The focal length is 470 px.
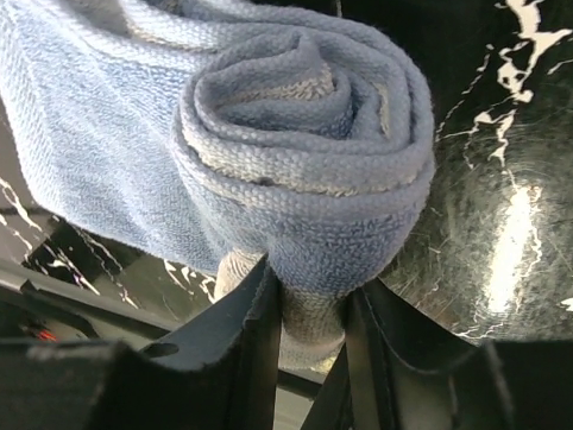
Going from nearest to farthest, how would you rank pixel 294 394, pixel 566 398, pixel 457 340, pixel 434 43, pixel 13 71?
pixel 566 398
pixel 457 340
pixel 434 43
pixel 13 71
pixel 294 394

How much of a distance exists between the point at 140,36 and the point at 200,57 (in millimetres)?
18

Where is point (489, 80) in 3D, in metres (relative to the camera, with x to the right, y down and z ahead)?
(0.048, -0.032, 0.106)

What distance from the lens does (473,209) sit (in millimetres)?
135

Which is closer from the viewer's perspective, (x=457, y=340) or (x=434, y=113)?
(x=457, y=340)

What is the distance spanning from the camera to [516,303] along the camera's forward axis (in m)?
0.156

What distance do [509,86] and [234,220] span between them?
71 mm

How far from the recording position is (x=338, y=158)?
0.092 m

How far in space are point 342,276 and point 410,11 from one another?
2.45 inches

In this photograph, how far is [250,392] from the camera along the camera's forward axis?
0.081 metres

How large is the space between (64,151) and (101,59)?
0.055 m

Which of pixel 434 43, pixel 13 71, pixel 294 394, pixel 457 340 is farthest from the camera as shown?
pixel 294 394

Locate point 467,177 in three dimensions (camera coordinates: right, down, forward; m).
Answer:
(0.051, -0.011, 0.128)

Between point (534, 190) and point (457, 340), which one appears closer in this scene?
point (457, 340)

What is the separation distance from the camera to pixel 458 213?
0.139 meters

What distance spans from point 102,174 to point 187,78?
82 millimetres

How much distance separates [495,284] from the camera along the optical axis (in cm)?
15.4

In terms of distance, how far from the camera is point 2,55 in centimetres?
14.4

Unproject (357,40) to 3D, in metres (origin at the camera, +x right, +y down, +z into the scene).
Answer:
(0.017, -0.041, 0.107)

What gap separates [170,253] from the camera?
19.1cm

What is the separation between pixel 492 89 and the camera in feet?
0.351

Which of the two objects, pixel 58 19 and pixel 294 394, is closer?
pixel 58 19

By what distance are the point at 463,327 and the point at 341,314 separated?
0.274 ft
